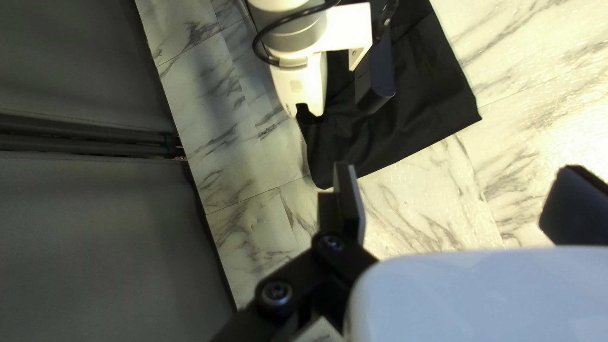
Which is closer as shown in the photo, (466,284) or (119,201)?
(466,284)

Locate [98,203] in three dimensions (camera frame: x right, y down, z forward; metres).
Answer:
(-0.288, 0.034, 0.476)

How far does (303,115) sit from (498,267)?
0.402 m

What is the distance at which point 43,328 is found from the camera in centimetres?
35.7

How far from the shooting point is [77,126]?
0.487m

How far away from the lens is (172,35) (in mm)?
665

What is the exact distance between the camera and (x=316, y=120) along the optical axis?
54.0 cm

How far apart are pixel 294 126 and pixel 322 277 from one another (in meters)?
0.514

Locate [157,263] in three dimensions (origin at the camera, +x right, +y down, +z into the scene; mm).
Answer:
(-228, 131, 528)

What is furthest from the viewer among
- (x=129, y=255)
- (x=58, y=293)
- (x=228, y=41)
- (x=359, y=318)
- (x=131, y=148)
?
(x=228, y=41)

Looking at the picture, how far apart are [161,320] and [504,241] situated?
1.684 feet

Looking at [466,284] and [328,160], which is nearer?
[466,284]

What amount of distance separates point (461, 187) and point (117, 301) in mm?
509

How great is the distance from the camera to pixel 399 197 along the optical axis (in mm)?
546

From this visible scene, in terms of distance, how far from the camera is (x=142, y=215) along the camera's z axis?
1.766 ft

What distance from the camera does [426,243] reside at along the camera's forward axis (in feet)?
1.758

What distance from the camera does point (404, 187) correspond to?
0.543 m

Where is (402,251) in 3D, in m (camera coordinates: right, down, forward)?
(0.154, 0.116, 0.547)

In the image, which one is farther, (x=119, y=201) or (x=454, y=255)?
(x=119, y=201)

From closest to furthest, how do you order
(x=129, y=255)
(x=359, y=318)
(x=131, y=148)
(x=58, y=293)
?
(x=359, y=318) → (x=58, y=293) → (x=129, y=255) → (x=131, y=148)

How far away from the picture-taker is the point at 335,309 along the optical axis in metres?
0.106

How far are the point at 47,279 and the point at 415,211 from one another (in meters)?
0.491

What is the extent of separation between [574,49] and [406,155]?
0.868 ft
